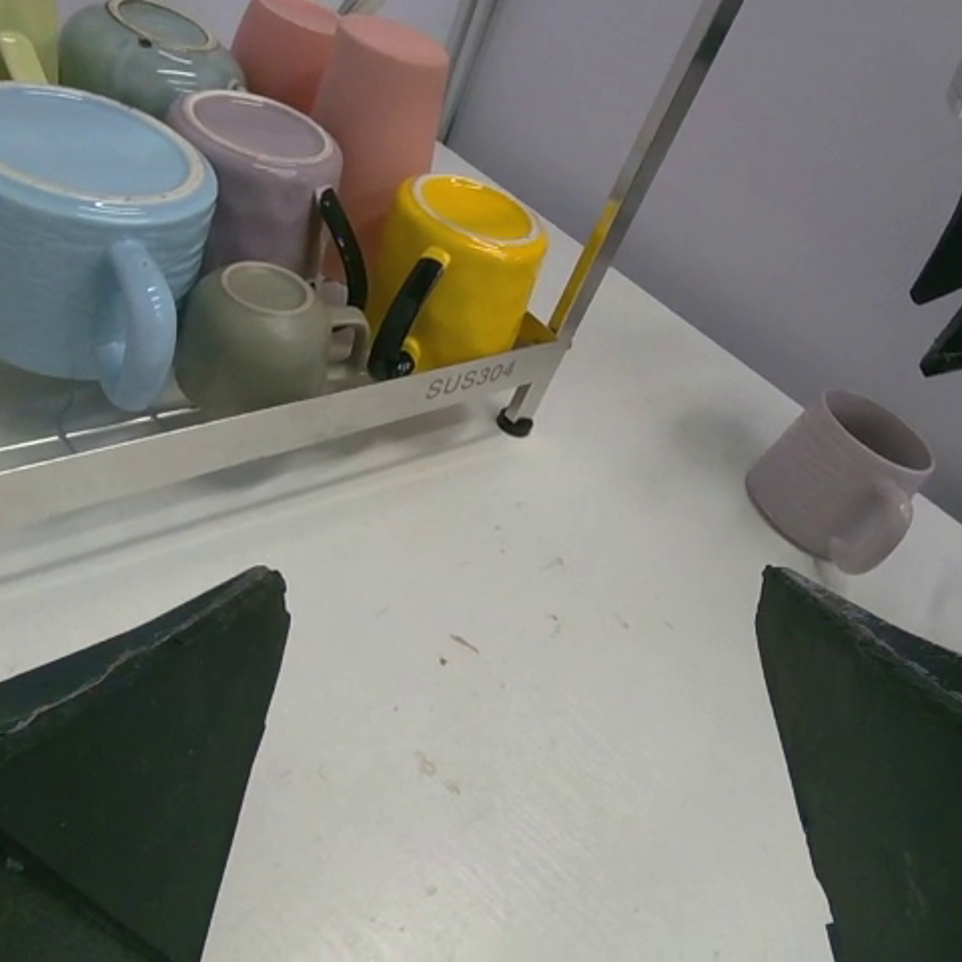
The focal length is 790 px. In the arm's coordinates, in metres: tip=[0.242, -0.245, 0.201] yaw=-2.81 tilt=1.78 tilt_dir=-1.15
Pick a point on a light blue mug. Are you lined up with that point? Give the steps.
Light blue mug: at (75, 205)
Going straight down, the gripper lands at: (308, 953)
Error right in the image ≈ -0.158 m
Error up in the image ≈ 0.175 m
Image right, in the arm's axes = (cos(yaw), sin(yaw)) = (cos(-2.81), sin(-2.81)) = (-0.946, -0.326)
Image up, in the arm's axes = (-sin(yaw), cos(yaw)) = (0.326, -0.946)
Move = error right × image right + error up × image up = -0.158 × (-0.946, -0.326) + 0.175 × (0.326, -0.946) = (0.207, -0.114) m
Goal = tip + move = (0.242, -0.245) + (0.207, -0.114) = (0.449, -0.359) m
Distance to move = √(0.207² + (-0.114)²) = 0.236 m
Lined up (within 0.02 m)? 0.236 ≥ 0.02, so no
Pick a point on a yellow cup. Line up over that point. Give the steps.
Yellow cup: at (463, 251)
Going straight down, the gripper lands at: (308, 953)
Error right in the image ≈ -0.016 m (measured in the arm's xy plane; from this camera angle, the point appears right of the landing spot)
Error up in the image ≈ 0.259 m
Image right, in the arm's axes = (cos(yaw), sin(yaw)) = (cos(-2.81), sin(-2.81)) = (-0.946, -0.326)
Image up, in the arm's axes = (-sin(yaw), cos(yaw)) = (0.326, -0.946)
Move = error right × image right + error up × image up = -0.016 × (-0.946, -0.326) + 0.259 × (0.326, -0.946) = (0.100, -0.240) m
Goal = tip + move = (0.242, -0.245) + (0.100, -0.240) = (0.342, -0.485) m
Distance to move = √(0.100² + (-0.240)²) = 0.260 m
Lined up before the move (within 0.02 m)? 0.260 ≥ 0.02, so no
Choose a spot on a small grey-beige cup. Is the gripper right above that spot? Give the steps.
Small grey-beige cup: at (257, 329)
Going straight down, the gripper lands at: (308, 953)
Error right in the image ≈ -0.090 m
Error up in the image ≈ 0.192 m
Image right, in the arm's axes = (cos(yaw), sin(yaw)) = (cos(-2.81), sin(-2.81)) = (-0.946, -0.326)
Image up, in the arm's axes = (-sin(yaw), cos(yaw)) = (0.326, -0.946)
Move = error right × image right + error up × image up = -0.090 × (-0.946, -0.326) + 0.192 × (0.326, -0.946) = (0.148, -0.152) m
Goal = tip + move = (0.242, -0.245) + (0.148, -0.152) = (0.390, -0.397) m
Distance to move = √(0.148² + (-0.152)²) = 0.212 m
Lined up (within 0.02 m)? 0.212 ≥ 0.02, so no
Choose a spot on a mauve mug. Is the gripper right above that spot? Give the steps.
Mauve mug: at (836, 482)
Going straight down, the gripper lands at: (308, 953)
Error right in the image ≈ 0.264 m
Error up in the image ≈ 0.305 m
Image right, in the arm's axes = (cos(yaw), sin(yaw)) = (cos(-2.81), sin(-2.81)) = (-0.946, -0.326)
Image up, in the arm's axes = (-sin(yaw), cos(yaw)) = (0.326, -0.946)
Move = error right × image right + error up × image up = 0.264 × (-0.946, -0.326) + 0.305 × (0.326, -0.946) = (-0.150, -0.375) m
Goal = tip + move = (0.242, -0.245) + (-0.150, -0.375) = (0.092, -0.620) m
Distance to move = √((-0.150)² + (-0.375)²) = 0.404 m
Lined up (within 0.02 m)? 0.404 ≥ 0.02, so no
